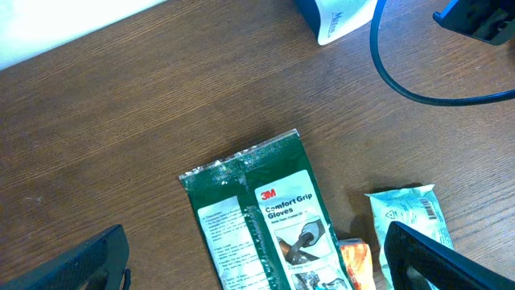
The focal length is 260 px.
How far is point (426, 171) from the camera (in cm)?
30.6
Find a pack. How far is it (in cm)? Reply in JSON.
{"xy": [265, 225], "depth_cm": 27.1}
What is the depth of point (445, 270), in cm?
6.5
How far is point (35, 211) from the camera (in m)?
0.299
